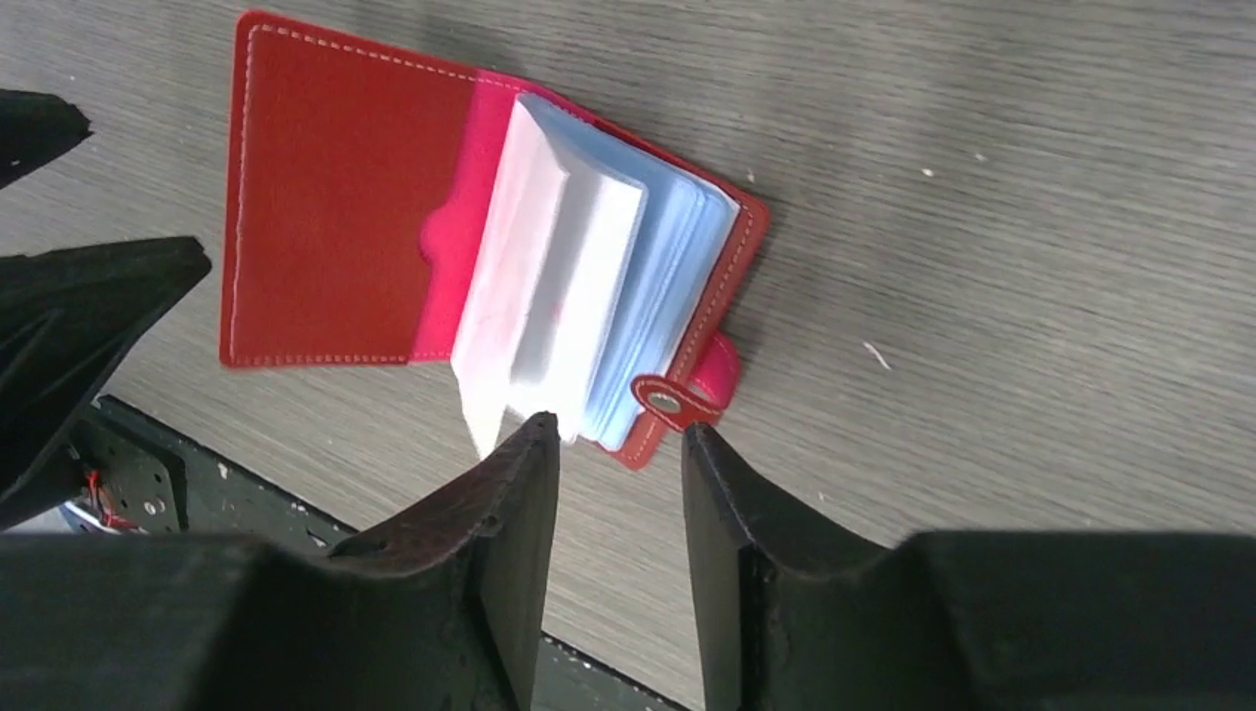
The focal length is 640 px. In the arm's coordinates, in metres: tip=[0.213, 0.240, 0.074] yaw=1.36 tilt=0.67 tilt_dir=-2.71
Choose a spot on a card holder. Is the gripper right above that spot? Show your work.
Card holder: pixel (368, 122)
Going straight down, the gripper lands at: (693, 360)
Gap right in the image ≈ -0.083 m
Gap up in the image ≈ 0.067 m
Image right, in the arm's axes = (cos(yaw), sin(yaw)) = (cos(1.36), sin(1.36)) = (0.209, 0.978)
Image up, in the arm's axes = (-sin(yaw), cos(yaw)) = (-0.978, 0.209)
Move = gap right × image right + gap up × image up = -0.083 × (0.209, 0.978) + 0.067 × (-0.978, 0.209) = (-0.083, -0.067) m
New position = tip + move = (0.213, 0.240) + (-0.083, -0.067) = (0.130, 0.173) m
Distance to move = √((-0.083)² + (-0.067)²) = 0.107 m
Lined up (within 0.02 m)? 0.107 ≥ 0.02, so no
